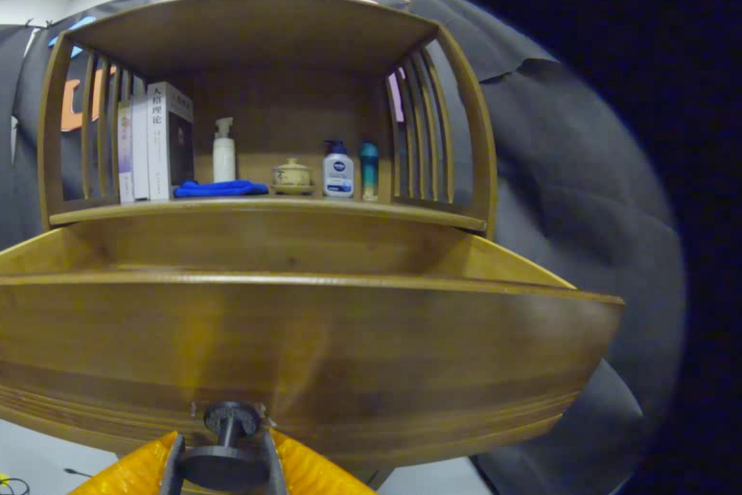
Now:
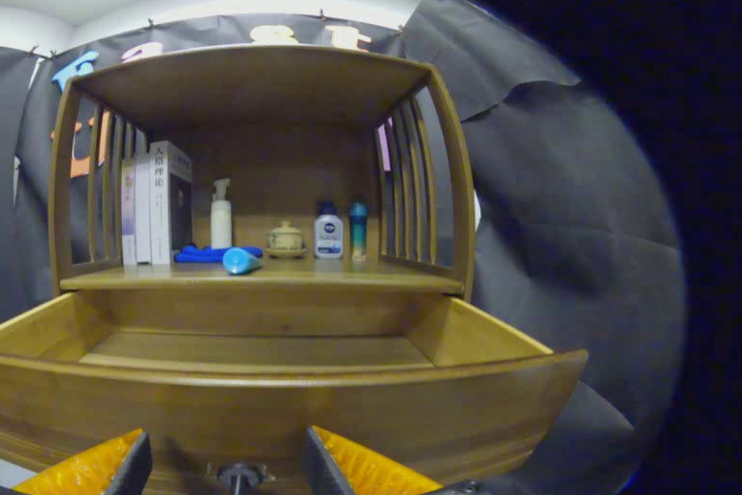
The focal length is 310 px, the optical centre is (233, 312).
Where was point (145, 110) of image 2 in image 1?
[142, 56]
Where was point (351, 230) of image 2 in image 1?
[362, 170]
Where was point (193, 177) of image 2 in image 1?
[193, 118]
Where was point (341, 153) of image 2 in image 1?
[350, 96]
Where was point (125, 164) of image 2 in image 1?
[121, 106]
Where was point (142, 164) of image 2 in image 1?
[139, 104]
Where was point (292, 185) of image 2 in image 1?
[299, 125]
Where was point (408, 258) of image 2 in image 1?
[424, 198]
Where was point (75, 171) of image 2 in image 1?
[70, 122]
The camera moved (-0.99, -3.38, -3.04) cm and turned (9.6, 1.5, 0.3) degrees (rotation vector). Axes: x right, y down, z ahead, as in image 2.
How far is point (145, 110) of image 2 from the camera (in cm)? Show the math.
Same point in image 1: (142, 56)
Lens distortion: too large to triangulate
Estimated depth ≈ 46.5 cm
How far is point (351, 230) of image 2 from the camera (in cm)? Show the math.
Same point in image 1: (362, 170)
Lens distortion: too large to triangulate
Estimated depth ≈ 61.6 cm
